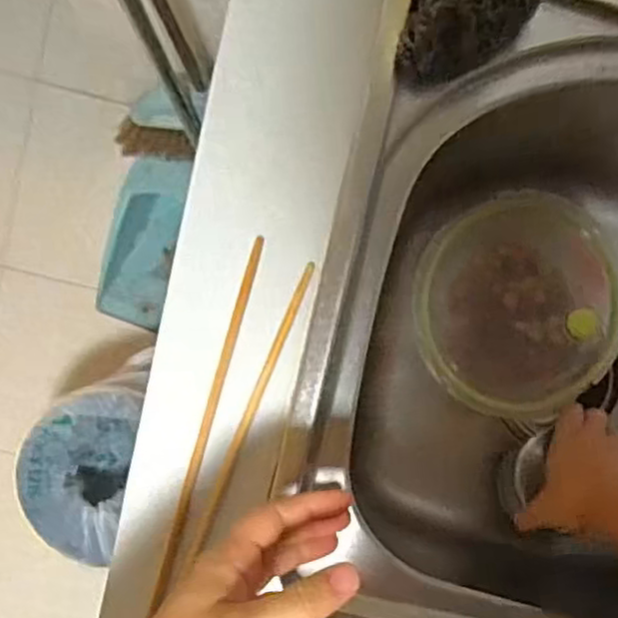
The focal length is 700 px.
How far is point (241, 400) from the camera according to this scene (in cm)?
42.4

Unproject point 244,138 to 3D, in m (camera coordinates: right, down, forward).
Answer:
(-0.033, -0.090, 0.442)

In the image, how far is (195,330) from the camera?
0.435 m

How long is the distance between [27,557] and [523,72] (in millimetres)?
1117

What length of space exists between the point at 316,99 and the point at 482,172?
0.239 m

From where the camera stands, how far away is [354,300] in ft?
1.460

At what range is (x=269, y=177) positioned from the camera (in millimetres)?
442

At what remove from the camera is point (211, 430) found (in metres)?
0.421

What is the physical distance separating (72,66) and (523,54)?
963mm

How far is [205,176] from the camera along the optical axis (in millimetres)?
442

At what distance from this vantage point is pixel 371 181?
44.3cm

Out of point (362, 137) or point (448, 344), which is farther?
point (448, 344)

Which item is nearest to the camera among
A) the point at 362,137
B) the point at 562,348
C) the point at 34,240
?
the point at 362,137

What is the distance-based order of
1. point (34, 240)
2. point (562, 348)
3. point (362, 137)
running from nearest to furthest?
point (362, 137), point (562, 348), point (34, 240)

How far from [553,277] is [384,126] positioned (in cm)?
25.3

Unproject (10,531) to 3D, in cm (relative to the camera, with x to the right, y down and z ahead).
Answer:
(-50.5, 39.0, 121.2)

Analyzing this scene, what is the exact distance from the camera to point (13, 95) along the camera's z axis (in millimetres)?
1286

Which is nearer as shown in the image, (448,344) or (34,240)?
(448,344)

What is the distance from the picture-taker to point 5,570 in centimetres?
120.1

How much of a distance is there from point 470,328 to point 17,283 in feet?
2.858

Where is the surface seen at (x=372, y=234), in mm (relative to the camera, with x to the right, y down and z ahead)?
(42, -40, 447)

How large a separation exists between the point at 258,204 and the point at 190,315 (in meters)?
0.077
